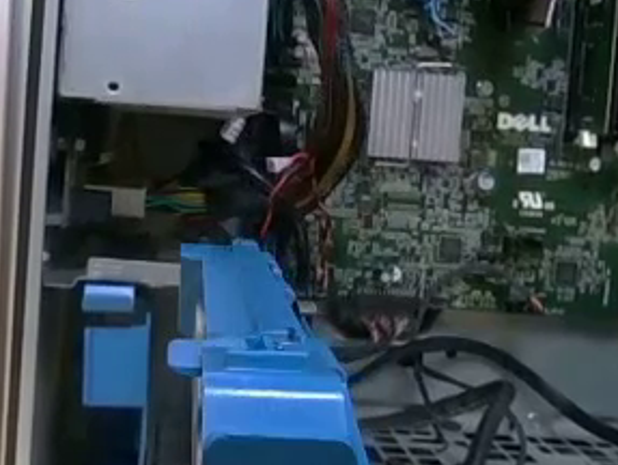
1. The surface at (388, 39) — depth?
42.0 centimeters
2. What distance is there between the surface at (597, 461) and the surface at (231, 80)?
26.9 centimeters
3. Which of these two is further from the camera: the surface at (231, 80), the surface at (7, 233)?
the surface at (7, 233)
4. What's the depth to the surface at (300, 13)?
38.9 centimeters
